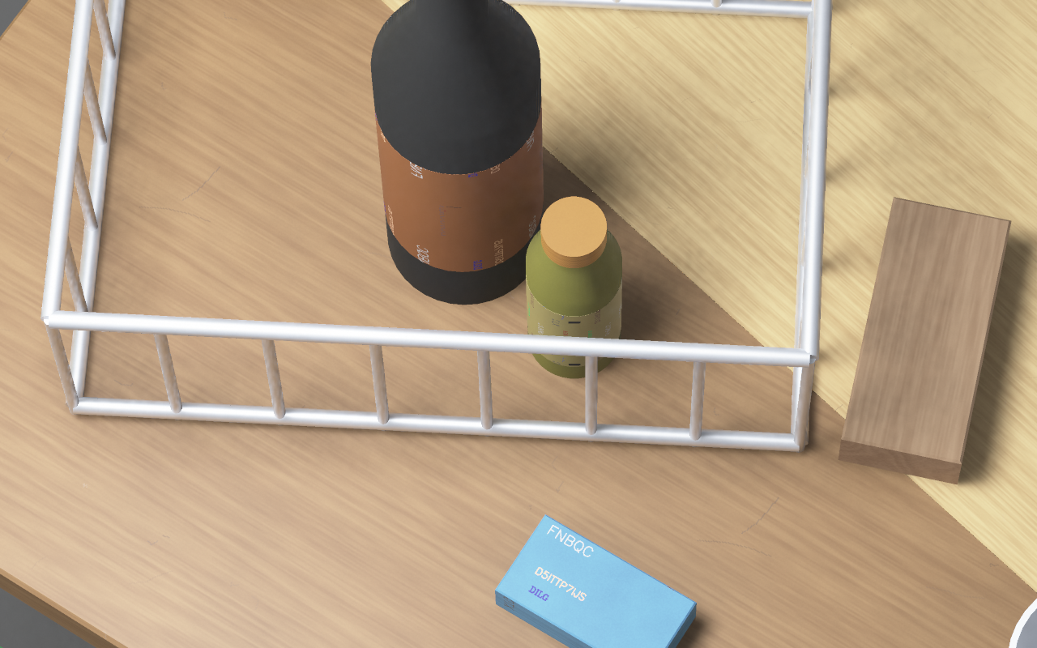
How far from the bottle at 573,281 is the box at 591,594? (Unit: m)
0.15 m.
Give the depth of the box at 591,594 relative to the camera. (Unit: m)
2.08 m.
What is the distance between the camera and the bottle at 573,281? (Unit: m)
2.06 m.
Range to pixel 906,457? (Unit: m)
2.11 m.
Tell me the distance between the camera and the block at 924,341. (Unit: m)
2.12 m.
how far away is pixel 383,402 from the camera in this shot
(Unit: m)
2.11 m.
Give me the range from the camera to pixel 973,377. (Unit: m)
2.12 m.
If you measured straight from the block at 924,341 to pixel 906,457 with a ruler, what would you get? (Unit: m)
0.06 m.
